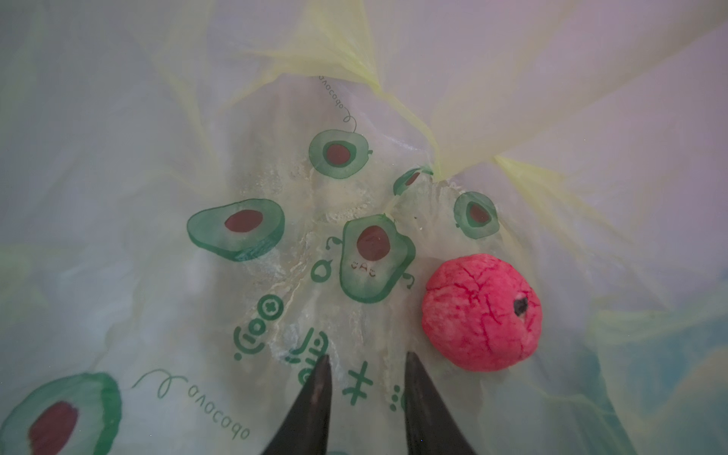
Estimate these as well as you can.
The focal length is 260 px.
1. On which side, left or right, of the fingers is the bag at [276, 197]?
left
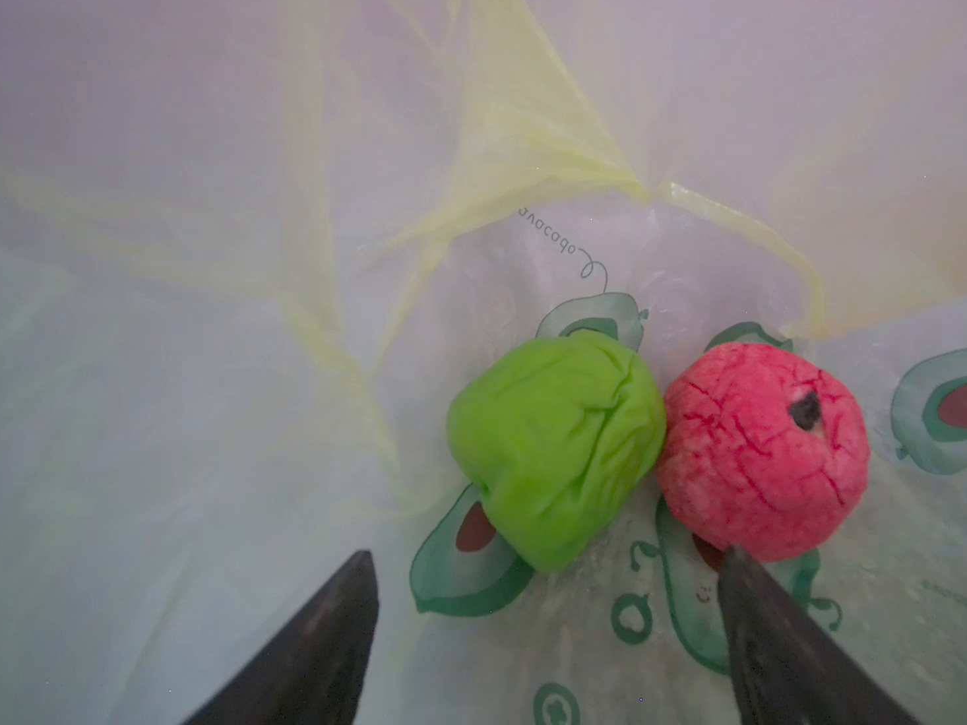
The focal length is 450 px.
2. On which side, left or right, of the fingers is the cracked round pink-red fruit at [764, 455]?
right
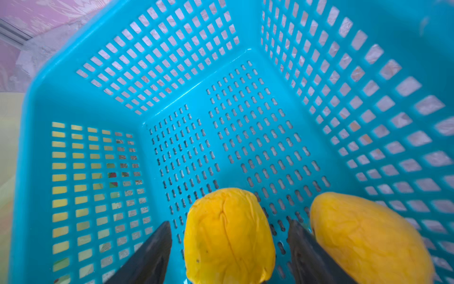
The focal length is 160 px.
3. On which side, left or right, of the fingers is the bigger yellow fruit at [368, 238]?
right
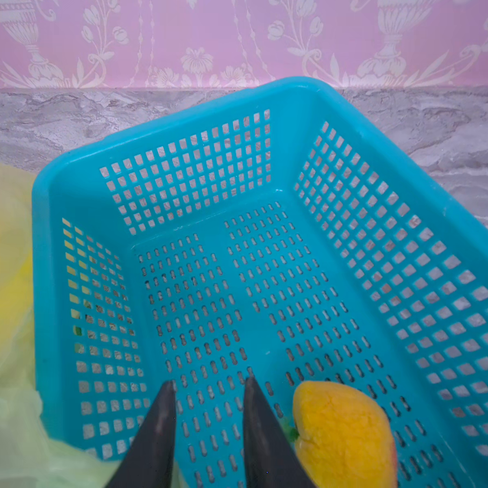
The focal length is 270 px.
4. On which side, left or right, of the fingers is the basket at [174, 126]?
left
